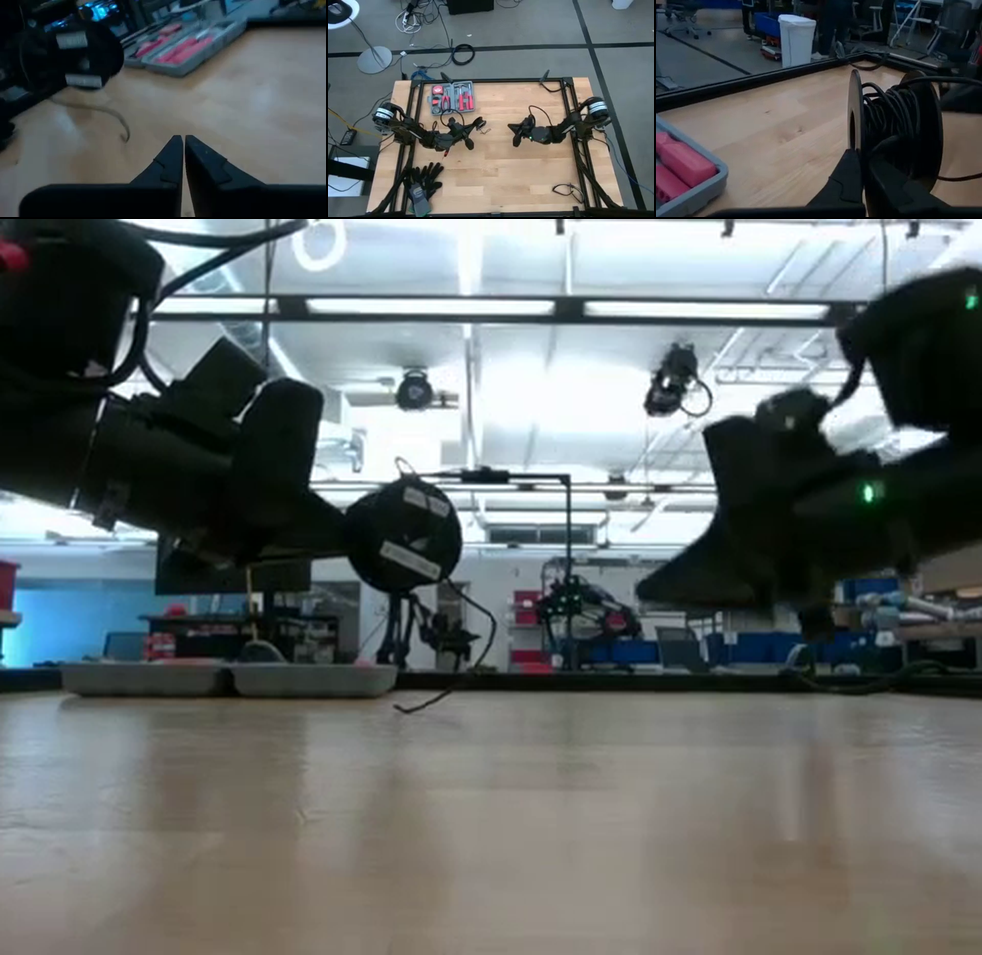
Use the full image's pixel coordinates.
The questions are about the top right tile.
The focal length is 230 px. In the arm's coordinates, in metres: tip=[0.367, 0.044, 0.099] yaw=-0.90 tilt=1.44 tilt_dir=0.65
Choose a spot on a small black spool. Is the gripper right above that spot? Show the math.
Small black spool: pixel (894, 124)
Going straight down, the gripper lands at: (865, 162)
Error right in the picture ~ 0.014 m
Error up in the picture ~ 0.017 m
Picture right, in the arm's axes = (cos(yaw), sin(yaw)) = (cos(-0.90), sin(-0.90)) = (0.622, -0.783)
Picture up, in the arm's axes = (-sin(yaw), cos(yaw)) = (0.783, 0.622)
Move = error right * picture right + error up * picture up = 0.014 * (0.622, -0.783) + 0.017 * (0.783, 0.622) = (0.022, 0.000) m
Goal = tip + move = (0.367, 0.044) + (0.022, 0.000) = (0.389, 0.044) m
Length of the move = sqrt(0.022**2 + 0.000**2) = 0.022 m
Lined up (within 0.02 m)? 0.022 >= 0.02, so no
